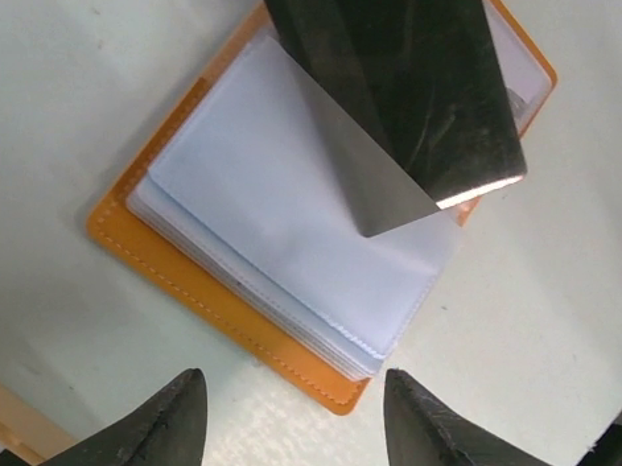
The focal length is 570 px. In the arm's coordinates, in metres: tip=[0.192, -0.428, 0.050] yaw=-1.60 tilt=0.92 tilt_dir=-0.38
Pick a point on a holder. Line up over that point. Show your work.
Holder: at (314, 372)
Going straight down, the gripper lands at: (248, 366)
Gap right in the image ≈ 0.021 m
Gap up in the image ≈ -0.002 m
Image right, in the arm's axes = (cos(yaw), sin(yaw)) = (cos(-1.60), sin(-1.60)) = (-0.029, -1.000)
Image up, in the arm's axes = (-sin(yaw), cos(yaw)) = (1.000, -0.029)
Move = gap right × image right + gap up × image up = 0.021 × (-0.029, -1.000) + (-0.002) × (1.000, -0.029) = (-0.003, -0.021) m
Goal = tip + move = (0.192, -0.428) + (-0.003, -0.021) = (0.189, -0.449) m
Length of the move = √((-0.003)² + (-0.021)²) = 0.021 m
Lined up to begin with (within 0.02 m)? 0.021 ≥ 0.02, so no
